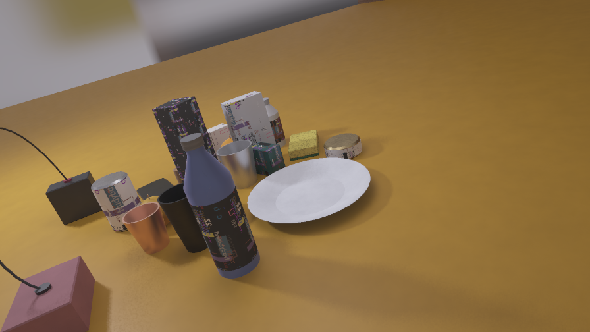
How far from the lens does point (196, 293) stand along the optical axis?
54.9 centimetres

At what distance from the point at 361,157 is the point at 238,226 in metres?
0.387

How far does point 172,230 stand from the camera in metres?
0.736

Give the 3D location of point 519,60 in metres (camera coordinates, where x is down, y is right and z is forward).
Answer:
(-0.334, 0.710, 1.175)

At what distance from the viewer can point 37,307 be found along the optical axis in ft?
1.693

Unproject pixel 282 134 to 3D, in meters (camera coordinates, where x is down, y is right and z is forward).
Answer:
(-0.086, -0.033, 1.001)

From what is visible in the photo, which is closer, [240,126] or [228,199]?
[228,199]

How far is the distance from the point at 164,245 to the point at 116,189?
6.58 inches

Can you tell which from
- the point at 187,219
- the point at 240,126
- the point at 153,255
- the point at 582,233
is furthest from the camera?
the point at 240,126

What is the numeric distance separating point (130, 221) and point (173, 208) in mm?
138

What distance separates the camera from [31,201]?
3.611 ft

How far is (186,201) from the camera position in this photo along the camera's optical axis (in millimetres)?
599

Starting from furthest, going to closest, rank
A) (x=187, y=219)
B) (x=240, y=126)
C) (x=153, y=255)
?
1. (x=240, y=126)
2. (x=153, y=255)
3. (x=187, y=219)

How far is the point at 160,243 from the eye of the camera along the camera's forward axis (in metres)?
0.676

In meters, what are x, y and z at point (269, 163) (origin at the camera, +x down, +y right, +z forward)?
(-0.005, -0.056, 0.827)

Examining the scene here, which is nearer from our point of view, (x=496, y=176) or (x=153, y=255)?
(x=496, y=176)

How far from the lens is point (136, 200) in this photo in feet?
2.581

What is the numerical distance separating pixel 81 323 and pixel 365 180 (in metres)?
0.500

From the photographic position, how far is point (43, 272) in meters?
0.600

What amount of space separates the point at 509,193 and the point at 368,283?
279 mm

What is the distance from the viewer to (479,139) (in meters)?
0.765

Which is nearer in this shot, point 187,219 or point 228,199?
point 228,199

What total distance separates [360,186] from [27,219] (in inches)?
34.71
